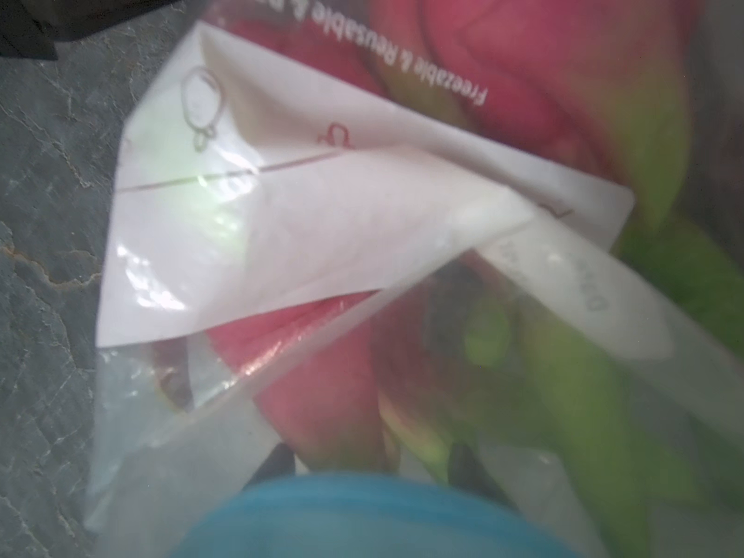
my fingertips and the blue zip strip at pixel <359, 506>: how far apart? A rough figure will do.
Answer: Approx. 4 centimetres
